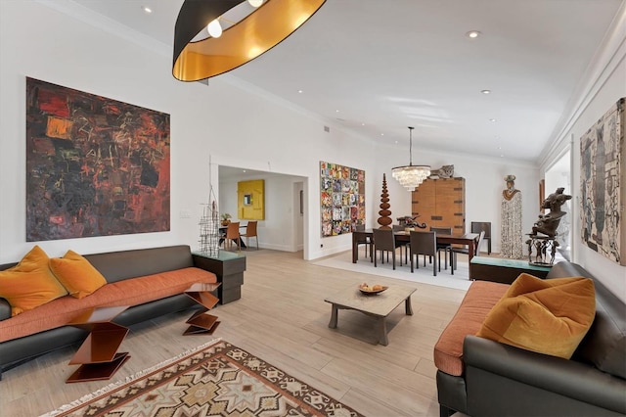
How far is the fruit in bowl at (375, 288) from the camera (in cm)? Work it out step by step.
Endpoints: (359, 285), (387, 289)
Physical size ≈ 33.9 cm
Apparent size = sqrt((387 - 359)^2 + (289 - 285)^2) = 28 px
Focal length ≈ 270 px
Depth = focal length * physical size / apparent size = 270 * 33.9 / 28 = 326.9 cm
